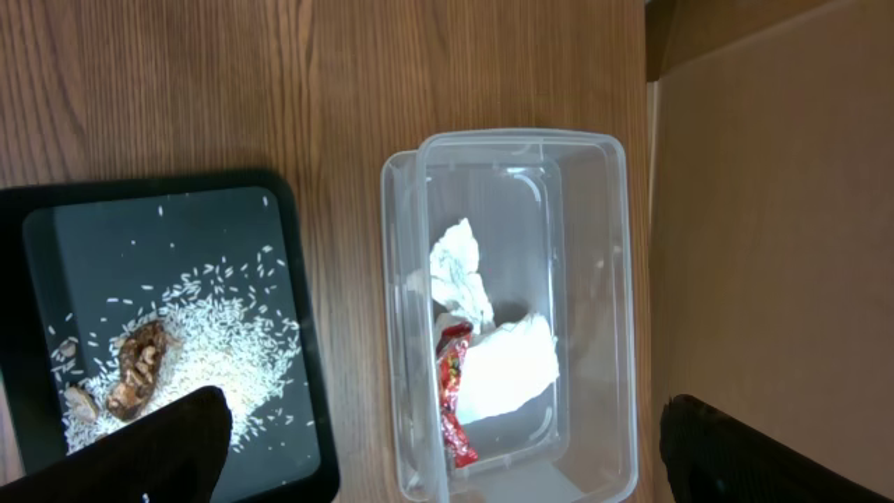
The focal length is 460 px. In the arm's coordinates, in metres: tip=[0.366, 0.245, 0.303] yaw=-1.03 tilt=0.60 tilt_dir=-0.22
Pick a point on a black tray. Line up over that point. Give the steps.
Black tray: at (45, 298)
Going straight down, the gripper lands at: (287, 280)
Error right in the picture ≈ -0.159 m
Error up in the picture ≈ -0.008 m
Picture right, in the arm's axes = (cos(yaw), sin(yaw)) = (cos(-1.03), sin(-1.03)) = (0.515, -0.857)
Picture up, in the arm's axes = (-sin(yaw), cos(yaw)) = (0.857, 0.515)
Move = error right × picture right + error up × picture up = -0.159 × (0.515, -0.857) + (-0.008) × (0.857, 0.515) = (-0.089, 0.132) m
Goal = tip + move = (0.366, 0.245) + (-0.089, 0.132) = (0.277, 0.377) m
Length of the move = √((-0.089)² + 0.132²) = 0.159 m
Lined up already (within 0.02 m)? 0.159 ≥ 0.02, so no
